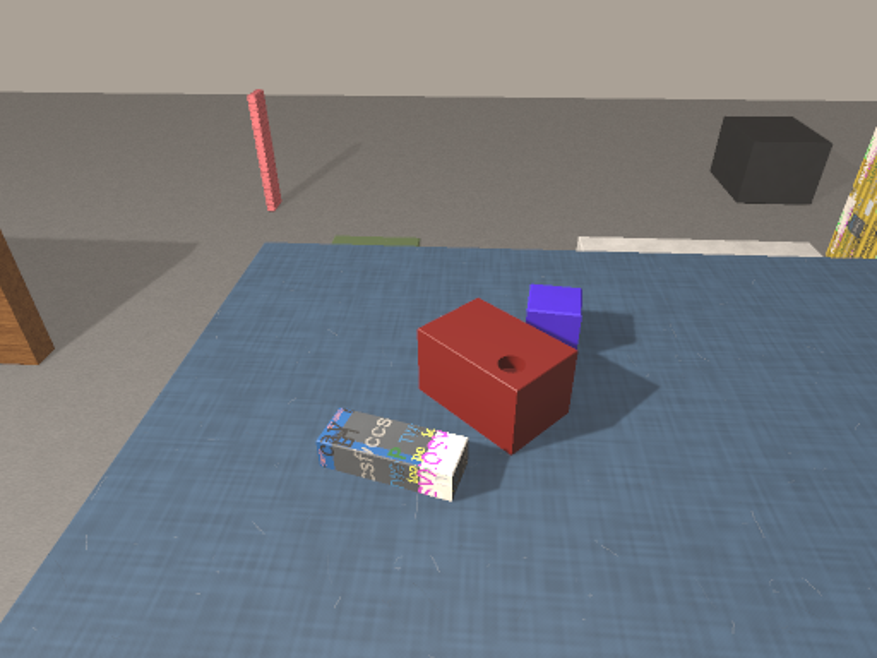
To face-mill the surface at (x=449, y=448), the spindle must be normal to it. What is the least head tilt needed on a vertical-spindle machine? roughly 0°
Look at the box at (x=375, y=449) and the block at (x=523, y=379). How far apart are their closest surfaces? roughly 23mm
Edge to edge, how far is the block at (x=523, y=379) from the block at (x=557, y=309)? roughly 27mm
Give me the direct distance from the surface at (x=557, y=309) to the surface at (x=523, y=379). roughly 97mm
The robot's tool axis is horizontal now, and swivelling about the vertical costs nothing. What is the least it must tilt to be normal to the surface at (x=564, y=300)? roughly 90°
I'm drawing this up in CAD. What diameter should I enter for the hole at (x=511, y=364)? roughly 16mm
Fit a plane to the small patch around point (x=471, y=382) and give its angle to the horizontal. roughly 90°
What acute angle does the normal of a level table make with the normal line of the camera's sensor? roughly 56°
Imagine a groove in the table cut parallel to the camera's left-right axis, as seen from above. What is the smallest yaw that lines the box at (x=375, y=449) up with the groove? roughly 19°
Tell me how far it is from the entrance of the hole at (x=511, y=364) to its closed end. roughly 9mm
